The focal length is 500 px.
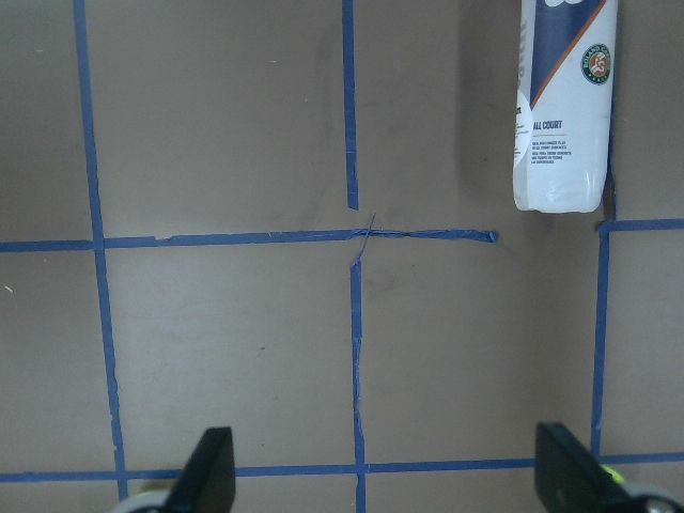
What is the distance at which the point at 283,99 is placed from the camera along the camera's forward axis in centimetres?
45.5

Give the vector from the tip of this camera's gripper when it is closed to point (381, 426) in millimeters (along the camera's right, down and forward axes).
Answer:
(26, 111, 336)

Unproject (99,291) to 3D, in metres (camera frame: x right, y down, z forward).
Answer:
(-0.235, 0.032, 0.479)

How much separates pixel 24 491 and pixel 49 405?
0.100m

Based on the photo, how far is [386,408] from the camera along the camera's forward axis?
494mm

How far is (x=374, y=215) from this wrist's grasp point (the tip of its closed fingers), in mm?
324

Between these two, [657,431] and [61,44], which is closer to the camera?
[61,44]

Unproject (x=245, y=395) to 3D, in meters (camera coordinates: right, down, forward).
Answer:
(-0.097, 0.136, 0.493)

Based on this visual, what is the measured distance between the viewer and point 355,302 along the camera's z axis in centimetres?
48.0

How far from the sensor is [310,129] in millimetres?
458

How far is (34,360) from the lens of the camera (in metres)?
0.489

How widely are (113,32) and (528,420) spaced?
0.539 m

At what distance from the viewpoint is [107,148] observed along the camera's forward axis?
0.461 m

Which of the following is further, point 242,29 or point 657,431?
point 657,431

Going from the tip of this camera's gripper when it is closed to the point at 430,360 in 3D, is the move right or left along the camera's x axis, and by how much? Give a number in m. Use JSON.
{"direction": "right", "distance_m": 0.073}

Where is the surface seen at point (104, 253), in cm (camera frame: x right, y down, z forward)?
(-22.9, -0.5, 47.4)

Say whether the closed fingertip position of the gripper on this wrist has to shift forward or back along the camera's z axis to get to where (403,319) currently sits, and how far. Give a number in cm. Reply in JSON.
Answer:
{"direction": "forward", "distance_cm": 32.1}

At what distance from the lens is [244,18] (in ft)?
1.461

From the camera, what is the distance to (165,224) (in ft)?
1.543

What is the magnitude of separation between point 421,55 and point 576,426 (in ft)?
1.285

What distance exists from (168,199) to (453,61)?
0.960 ft

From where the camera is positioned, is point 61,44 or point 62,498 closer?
point 61,44

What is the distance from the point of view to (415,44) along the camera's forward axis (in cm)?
44.8

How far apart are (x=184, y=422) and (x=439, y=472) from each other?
0.262 meters

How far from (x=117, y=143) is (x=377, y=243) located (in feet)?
0.853
